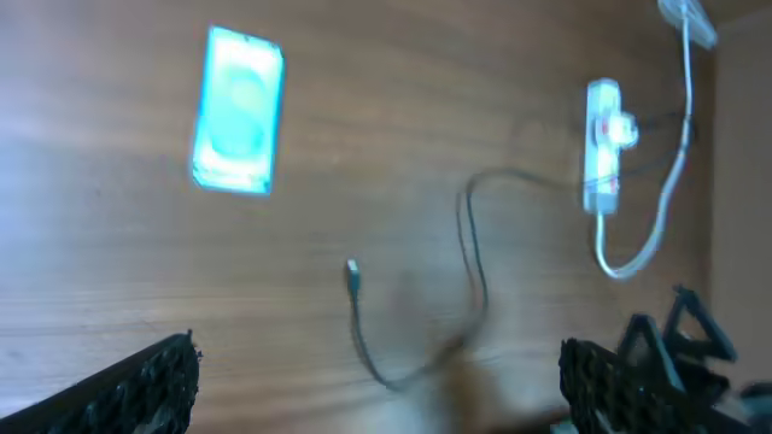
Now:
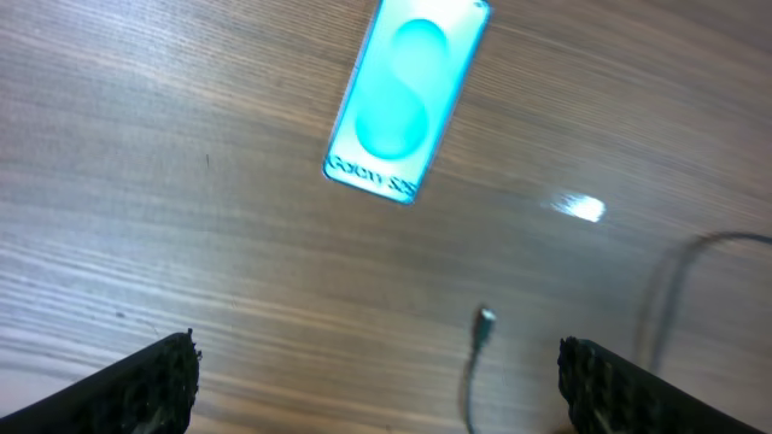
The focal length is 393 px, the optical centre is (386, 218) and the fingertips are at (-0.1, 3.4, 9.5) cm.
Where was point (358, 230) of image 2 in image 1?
[234, 221]
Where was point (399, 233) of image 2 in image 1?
[267, 216]
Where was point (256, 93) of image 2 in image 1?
[124, 129]
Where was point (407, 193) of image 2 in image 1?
[262, 184]
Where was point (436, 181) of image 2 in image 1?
[282, 172]
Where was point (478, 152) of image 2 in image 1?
[306, 147]
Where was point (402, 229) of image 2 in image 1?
[268, 213]
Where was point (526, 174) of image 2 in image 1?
[344, 156]
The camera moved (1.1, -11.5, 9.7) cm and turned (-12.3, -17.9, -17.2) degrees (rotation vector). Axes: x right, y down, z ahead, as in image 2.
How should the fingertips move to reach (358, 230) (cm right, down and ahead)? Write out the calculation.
Same point in image 1: (234, 221)
Lens distortion: small
With the camera's turn undone = (234, 221) rotated by (12.3, 17.9, 17.2) degrees = (378, 113)
Shift in y = 113 − 230 = -117 px
Pixels from centre = 113 − 218 = -105 px
Depth = (focal length × move down − pixels from centre × move ahead) / shift = (393 × (-11.5) − (-105) × 9.7) / (-117) = (-4519.5 − (-1018.5)) / (-117) = -3501 / (-117) = 29.9 cm
Right of the camera = (x − centre x) × depth / focal length = (358 − 386) × 29.9 / 393 = -2.1 cm
Down from the camera = (y − centre y) × depth / focal length = (230 − 218) × 29.9 / 393 = 0.9 cm
From the fingertips = (right, down, depth) − fingertips = (-2.1, 0.9, 29.9) − (-0.1, 3.4, 9.5) = (-2.0, -2.5, 20.4) cm
Would closing now pinch that exact spot? no
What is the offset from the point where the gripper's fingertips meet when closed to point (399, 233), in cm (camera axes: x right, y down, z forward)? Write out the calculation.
Same point in image 1: (267, 216)
Lens distortion: small
With the camera's turn undone = (267, 216) rotated by (12.3, 17.9, 17.2) degrees = (409, 116)
Shift in y = 116 − 233 = -117 px
Pixels from centre = 116 − 218 = -102 px
Depth = (focal length × move down − pixels from centre × move ahead) / shift = (393 × (-11.5) − (-102) × 9.7) / (-117) = (-4519.5 − (-989.4)) / (-117) = -3530.1 / (-117) = 30.2 cm
Right of the camera = (x − centre x) × depth / focal length = (399 − 386) × 30.2 / 393 = 1.0 cm
Down from the camera = (y − centre y) × depth / focal length = (233 − 218) × 30.2 / 393 = 1.2 cm
From the fingertips = (right, down, depth) − fingertips = (1.0, 1.2, 30.2) − (-0.1, 3.4, 9.5) = (1.1, -2.2, 20.7) cm
Would closing now pinch that exact spot? no
